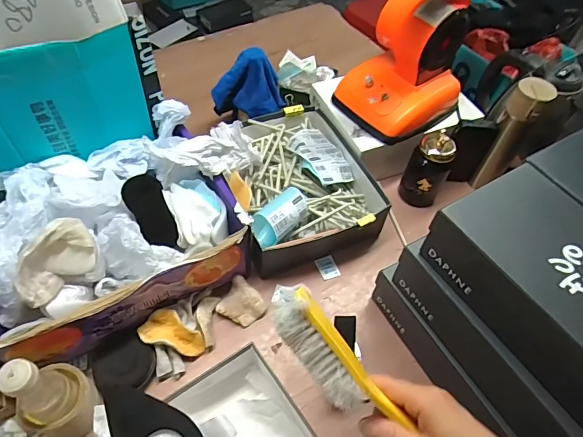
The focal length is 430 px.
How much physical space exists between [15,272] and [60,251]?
0.212ft

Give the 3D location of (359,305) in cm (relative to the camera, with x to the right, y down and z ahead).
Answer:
(12.0, 15.5, 74.9)

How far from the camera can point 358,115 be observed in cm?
84.3

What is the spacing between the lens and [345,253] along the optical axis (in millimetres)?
799

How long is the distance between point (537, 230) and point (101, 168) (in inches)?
25.27

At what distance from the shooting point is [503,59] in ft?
2.878

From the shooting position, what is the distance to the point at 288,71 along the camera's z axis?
97.6 centimetres

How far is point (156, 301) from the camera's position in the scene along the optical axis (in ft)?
2.148

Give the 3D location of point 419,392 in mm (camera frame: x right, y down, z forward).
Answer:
(103, 141, 342)

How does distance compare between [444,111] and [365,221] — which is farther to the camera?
[444,111]

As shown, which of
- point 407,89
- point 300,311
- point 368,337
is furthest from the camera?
point 407,89

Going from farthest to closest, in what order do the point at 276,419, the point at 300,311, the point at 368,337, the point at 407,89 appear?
1. the point at 407,89
2. the point at 368,337
3. the point at 276,419
4. the point at 300,311

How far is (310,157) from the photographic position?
2.697 ft

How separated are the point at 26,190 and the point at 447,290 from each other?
0.626 metres

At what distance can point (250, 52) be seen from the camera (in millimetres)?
840

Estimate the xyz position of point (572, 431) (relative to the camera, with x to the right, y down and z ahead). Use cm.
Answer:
(30.5, 23.1, 46.4)

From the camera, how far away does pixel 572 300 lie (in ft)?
1.496

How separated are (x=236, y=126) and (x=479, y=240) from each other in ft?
1.663

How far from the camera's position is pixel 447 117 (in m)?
0.887

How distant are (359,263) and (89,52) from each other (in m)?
0.562

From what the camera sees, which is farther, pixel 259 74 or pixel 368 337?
pixel 259 74

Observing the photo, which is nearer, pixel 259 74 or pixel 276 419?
pixel 276 419

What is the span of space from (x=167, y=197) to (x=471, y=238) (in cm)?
45.8
